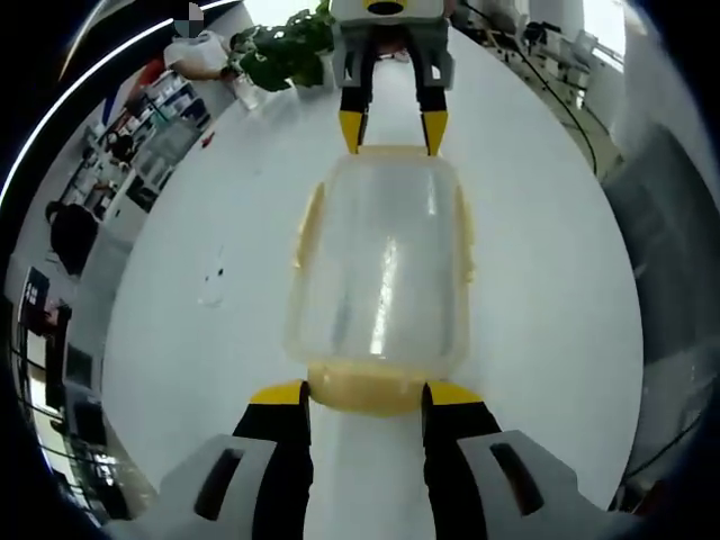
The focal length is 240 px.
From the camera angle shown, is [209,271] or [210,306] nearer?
[210,306]

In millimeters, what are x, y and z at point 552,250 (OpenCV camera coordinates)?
(207, -23, 204)

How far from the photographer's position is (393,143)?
33.1cm

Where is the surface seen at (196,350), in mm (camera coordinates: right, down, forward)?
(-240, 112, 263)

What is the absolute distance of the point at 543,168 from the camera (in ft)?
0.81

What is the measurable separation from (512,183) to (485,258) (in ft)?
0.40

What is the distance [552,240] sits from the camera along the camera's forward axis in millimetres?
208

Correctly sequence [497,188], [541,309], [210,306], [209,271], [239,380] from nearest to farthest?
1. [541,309]
2. [239,380]
3. [497,188]
4. [210,306]
5. [209,271]

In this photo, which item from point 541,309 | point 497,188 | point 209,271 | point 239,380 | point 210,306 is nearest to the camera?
point 541,309

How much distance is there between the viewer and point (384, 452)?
16.7cm

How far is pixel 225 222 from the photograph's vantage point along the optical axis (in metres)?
0.36

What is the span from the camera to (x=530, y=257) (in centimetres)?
20.9

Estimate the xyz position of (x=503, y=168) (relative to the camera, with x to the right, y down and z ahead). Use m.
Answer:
(0.187, -0.140, 0.264)

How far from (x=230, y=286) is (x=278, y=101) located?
633 millimetres

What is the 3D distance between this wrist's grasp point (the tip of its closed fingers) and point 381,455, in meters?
0.12

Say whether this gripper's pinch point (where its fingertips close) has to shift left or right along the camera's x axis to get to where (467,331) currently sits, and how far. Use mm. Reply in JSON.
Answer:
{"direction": "right", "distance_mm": 93}

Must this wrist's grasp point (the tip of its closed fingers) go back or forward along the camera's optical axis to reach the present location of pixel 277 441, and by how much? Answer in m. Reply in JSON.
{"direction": "back", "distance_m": 0.065}

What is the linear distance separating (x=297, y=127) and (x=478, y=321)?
1.638 ft

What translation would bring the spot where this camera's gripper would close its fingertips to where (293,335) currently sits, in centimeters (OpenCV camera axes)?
(-7.1, 1.5, 10.4)

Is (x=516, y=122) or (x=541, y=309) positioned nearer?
(x=541, y=309)

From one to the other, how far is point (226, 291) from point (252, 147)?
0.36 m

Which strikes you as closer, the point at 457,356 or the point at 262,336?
the point at 457,356

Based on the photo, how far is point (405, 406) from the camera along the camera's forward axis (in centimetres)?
10.7

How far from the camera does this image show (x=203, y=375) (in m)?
0.24

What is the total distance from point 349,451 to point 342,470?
0.02m

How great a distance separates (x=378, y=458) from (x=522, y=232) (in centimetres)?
27.2

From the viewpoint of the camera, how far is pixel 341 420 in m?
0.19
